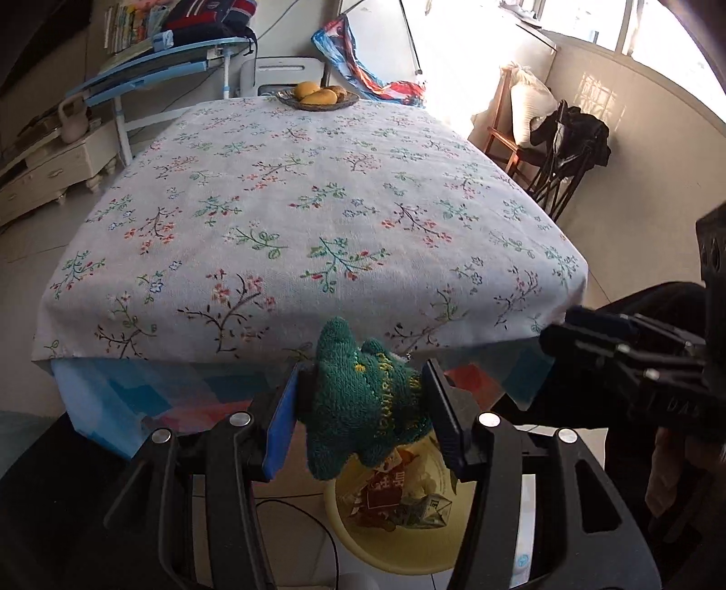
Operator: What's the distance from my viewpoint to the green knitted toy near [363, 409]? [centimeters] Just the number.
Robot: 9.1
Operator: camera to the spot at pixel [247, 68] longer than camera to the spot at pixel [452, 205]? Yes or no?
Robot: Yes
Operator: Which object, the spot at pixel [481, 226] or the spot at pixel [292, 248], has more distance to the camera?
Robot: spot at pixel [481, 226]
